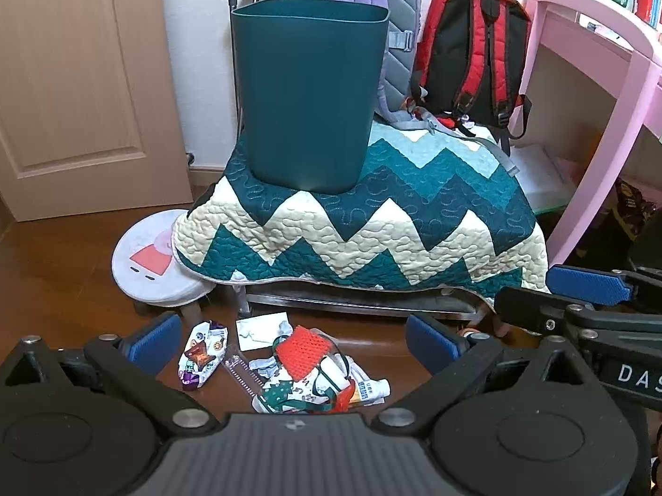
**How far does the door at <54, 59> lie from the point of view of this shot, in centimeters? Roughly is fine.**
Around 72 cm

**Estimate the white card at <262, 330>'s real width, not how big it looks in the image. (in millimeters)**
Around 99 mm

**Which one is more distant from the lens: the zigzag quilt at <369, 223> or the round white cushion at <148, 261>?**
The round white cushion

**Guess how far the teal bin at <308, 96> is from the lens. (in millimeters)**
Around 461 mm

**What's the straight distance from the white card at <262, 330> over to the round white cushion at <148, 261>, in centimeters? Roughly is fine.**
Around 31 cm

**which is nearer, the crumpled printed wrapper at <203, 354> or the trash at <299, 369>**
The trash

